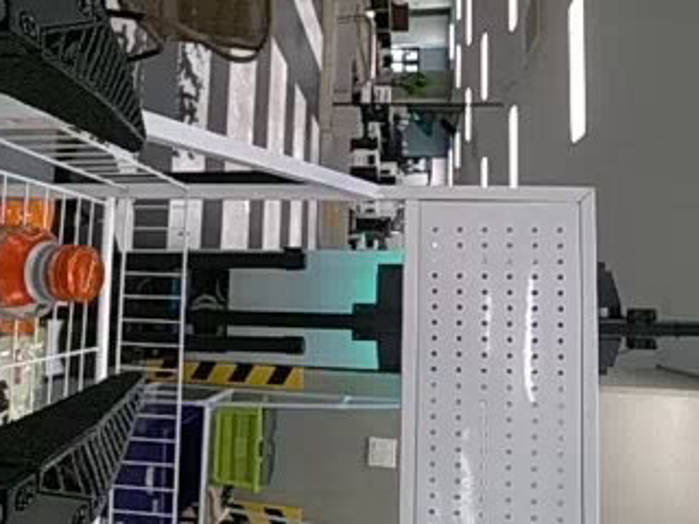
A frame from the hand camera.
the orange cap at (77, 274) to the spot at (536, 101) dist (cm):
548
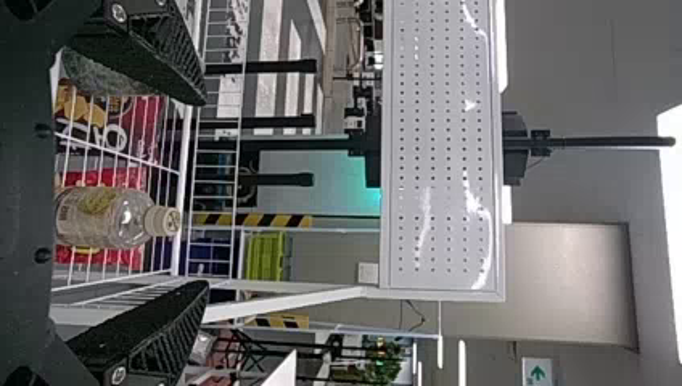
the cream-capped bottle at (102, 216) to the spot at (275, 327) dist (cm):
194
